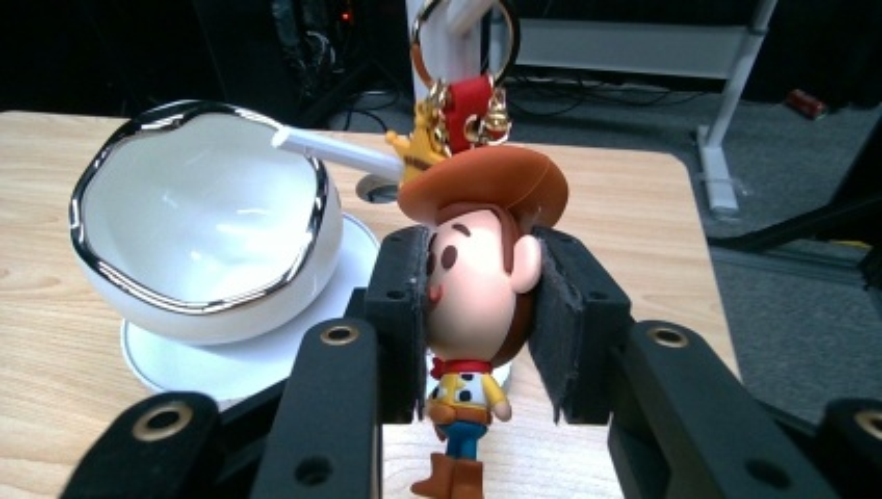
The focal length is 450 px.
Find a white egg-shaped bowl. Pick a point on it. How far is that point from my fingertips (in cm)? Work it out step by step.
Where the fingertips would meet: pixel (475, 275), depth ≈ 11.2 cm
White egg-shaped bowl: pixel (206, 217), depth ≈ 28.9 cm
Forward = object depth - fingertip depth = 28.9 - 11.2 = 17.7 cm
Right of the fingertips ≈ -15.8 cm
Down from the fingertips ≈ -2.7 cm
Straight-line distance = √(forward² + right² + down²) = √(17.7² + (-15.8)² + (-2.7)²) = 23.9 cm
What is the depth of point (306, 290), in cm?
23.9
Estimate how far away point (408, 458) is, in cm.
22.3
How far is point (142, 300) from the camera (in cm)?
20.6
